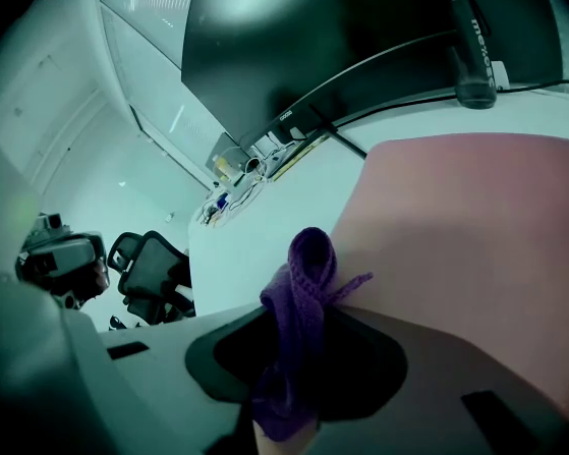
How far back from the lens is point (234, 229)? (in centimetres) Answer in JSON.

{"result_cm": 40.1}

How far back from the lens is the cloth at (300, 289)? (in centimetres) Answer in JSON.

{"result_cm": 8.0}

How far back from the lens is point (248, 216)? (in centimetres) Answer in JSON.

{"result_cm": 38.8}

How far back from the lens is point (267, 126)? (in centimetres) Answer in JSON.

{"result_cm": 35.4}

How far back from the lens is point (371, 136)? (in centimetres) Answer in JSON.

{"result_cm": 23.7}

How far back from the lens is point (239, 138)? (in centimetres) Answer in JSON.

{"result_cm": 49.2}

